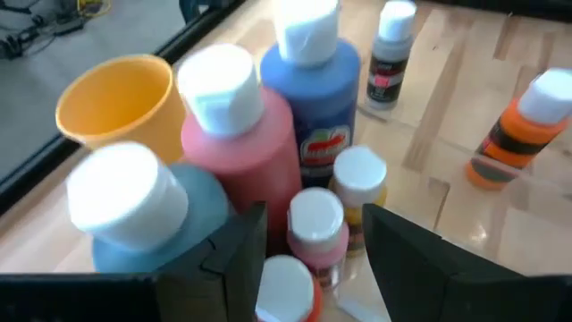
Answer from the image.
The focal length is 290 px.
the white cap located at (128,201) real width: 3.4 centimetres
